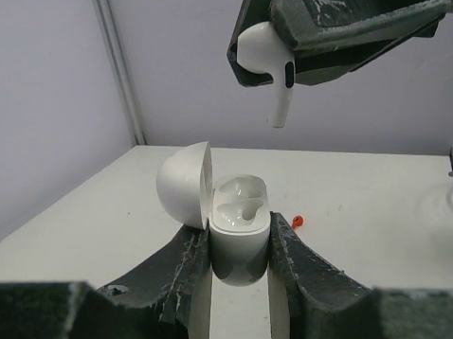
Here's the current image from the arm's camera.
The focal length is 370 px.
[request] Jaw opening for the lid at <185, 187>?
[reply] 0.019 meters
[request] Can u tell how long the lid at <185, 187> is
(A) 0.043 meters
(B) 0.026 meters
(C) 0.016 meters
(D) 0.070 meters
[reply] B
